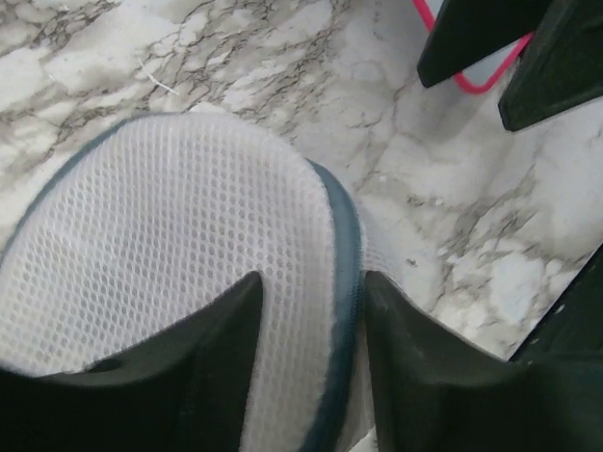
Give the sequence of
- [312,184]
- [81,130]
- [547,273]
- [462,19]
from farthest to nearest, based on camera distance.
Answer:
1. [547,273]
2. [81,130]
3. [462,19]
4. [312,184]

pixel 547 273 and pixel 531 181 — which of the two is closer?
pixel 547 273

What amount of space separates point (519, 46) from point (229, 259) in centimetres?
30.2

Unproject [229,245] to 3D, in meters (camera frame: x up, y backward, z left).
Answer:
(-0.007, -0.159, 0.025)

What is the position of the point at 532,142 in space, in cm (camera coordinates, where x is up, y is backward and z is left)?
(6.9, -36.1, -19.3)

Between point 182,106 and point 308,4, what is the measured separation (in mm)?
142

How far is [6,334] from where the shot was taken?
16.5 cm

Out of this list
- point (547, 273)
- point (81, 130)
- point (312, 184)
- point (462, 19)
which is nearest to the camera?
point (312, 184)

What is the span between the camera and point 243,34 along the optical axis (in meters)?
0.35

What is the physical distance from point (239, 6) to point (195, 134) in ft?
0.76

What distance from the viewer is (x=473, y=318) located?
30.1cm

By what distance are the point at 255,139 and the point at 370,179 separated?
0.562ft

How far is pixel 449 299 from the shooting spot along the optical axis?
303mm

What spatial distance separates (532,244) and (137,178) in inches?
11.21

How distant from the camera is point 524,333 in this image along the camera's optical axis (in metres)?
0.30

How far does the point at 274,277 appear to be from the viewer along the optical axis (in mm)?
149

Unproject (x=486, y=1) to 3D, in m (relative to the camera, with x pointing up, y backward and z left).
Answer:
(0.109, -0.211, -0.090)

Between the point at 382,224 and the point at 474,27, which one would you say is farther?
the point at 382,224

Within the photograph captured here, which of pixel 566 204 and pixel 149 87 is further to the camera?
pixel 566 204

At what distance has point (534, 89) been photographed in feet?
0.46

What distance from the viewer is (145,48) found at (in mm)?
330

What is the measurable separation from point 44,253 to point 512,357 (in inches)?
11.04

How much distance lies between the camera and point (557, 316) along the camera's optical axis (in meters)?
0.31
